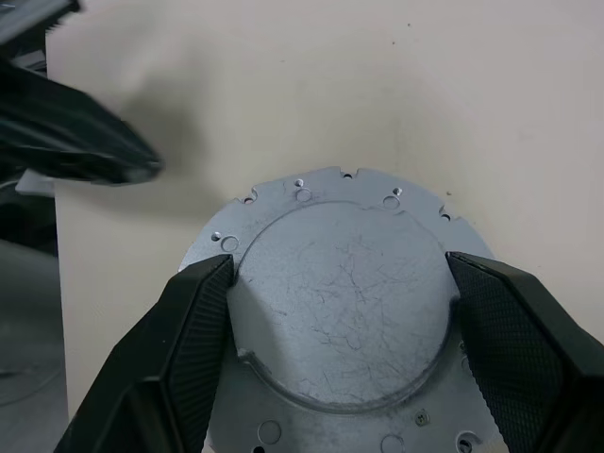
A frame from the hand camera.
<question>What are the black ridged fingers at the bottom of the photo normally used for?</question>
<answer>They are used for gripping and holding objects.</answer>
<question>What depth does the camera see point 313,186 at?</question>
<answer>Approximately 0.110m.</answer>
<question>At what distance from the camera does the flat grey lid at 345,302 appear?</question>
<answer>Maybe 0.091m.</answer>
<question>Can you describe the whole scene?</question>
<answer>Two dark, ridged gripper fingers reach in from the bottom corners on either side of a grey metal disc with small holes around its rim. Behind it is a plain cream-coloured surface with a few dark specks. A blurry black pointed object juts in from the upper left, with a dim grey area beyond the edge of the surface.</answer>
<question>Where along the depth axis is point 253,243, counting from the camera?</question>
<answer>Maybe 0.101m.</answer>
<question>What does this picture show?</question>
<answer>A round grey metal disc with a raised, scratched centre sits between two black gripper fingers over a pale surface.</answer>
